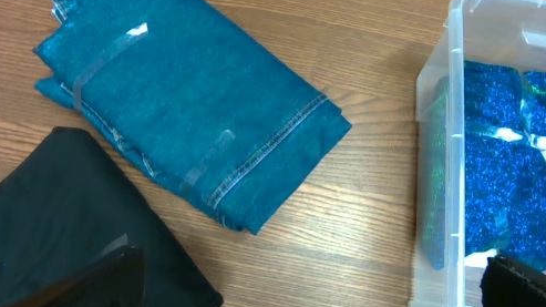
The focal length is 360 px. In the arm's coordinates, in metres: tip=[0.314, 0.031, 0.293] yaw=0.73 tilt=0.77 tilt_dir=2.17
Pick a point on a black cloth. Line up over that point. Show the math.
Black cloth: pixel (65, 210)
Where the gripper would land: (281, 257)
Error right in the picture ≈ -0.200 m
Error up in the picture ≈ 0.039 m
Picture right, in the arm's axes = (cos(yaw), sin(yaw)) = (cos(0.73), sin(0.73)) = (0.745, 0.667)
Picture up, in the arm's axes = (-sin(yaw), cos(yaw)) = (-0.667, 0.745)
Move = error right × picture right + error up × picture up = -0.200 × (0.745, 0.667) + 0.039 × (-0.667, 0.745) = (-0.175, -0.104) m
New position = tip + move = (0.314, 0.031) + (-0.175, -0.104) = (0.139, -0.073) m
Distance to move = √((-0.175)² + (-0.104)²) = 0.204 m
Already lined up (within 0.02 m)? 0.204 ≥ 0.02, so no
